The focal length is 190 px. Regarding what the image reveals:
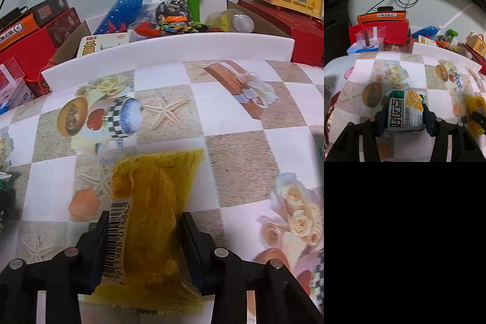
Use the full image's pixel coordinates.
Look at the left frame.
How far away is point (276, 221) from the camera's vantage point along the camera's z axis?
0.12 metres

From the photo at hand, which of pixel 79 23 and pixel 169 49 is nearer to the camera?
pixel 169 49

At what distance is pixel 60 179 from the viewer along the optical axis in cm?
16.3

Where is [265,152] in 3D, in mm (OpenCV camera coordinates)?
(93, -9, 154)

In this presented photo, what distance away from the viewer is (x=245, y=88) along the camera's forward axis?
0.616ft

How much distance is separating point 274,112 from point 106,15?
450 millimetres

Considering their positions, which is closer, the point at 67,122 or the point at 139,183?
the point at 139,183

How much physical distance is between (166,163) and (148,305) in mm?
99

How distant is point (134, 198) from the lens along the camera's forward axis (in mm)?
107

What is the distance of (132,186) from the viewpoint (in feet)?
0.37

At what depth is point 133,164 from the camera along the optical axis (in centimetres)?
12.0

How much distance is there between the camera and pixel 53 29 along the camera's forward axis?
27.9cm

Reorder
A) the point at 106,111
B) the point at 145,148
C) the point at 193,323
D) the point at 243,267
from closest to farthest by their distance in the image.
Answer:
the point at 243,267
the point at 193,323
the point at 145,148
the point at 106,111

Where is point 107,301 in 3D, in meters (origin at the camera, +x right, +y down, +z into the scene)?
(-0.036, 0.099, 0.105)

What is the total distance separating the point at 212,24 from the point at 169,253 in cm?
47.4

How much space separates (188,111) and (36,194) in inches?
6.80

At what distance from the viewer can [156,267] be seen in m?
0.09

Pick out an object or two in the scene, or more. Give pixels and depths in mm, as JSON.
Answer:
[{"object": "yellow snack bag", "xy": [156, 205], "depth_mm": 106}, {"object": "blue bottle", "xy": [122, 9], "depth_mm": 339}]
